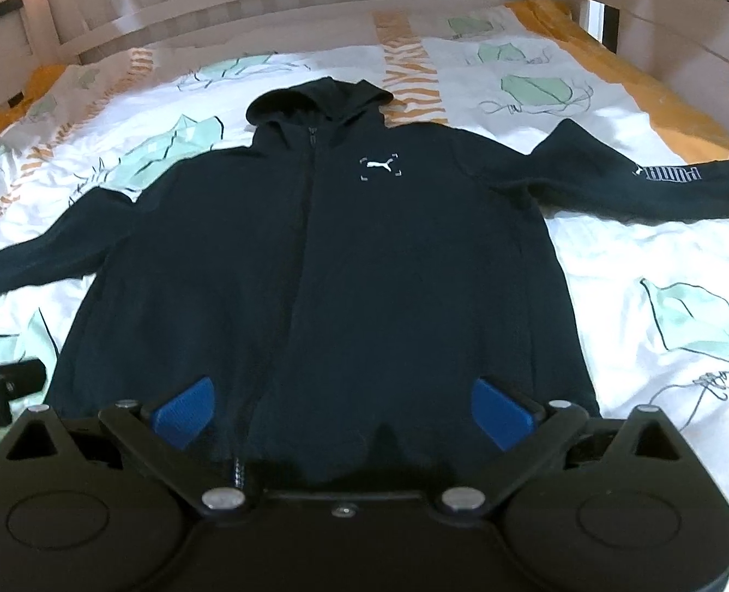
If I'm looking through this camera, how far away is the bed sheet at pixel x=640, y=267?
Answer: roughly 29.3 centimeters
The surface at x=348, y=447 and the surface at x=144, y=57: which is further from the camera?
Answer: the surface at x=144, y=57
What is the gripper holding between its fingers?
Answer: Nothing that can be seen.
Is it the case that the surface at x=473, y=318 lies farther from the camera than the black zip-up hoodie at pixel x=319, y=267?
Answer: no
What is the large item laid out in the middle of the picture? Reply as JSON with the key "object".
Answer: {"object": "black zip-up hoodie"}
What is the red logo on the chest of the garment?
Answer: The logo is white, a leaping cat.
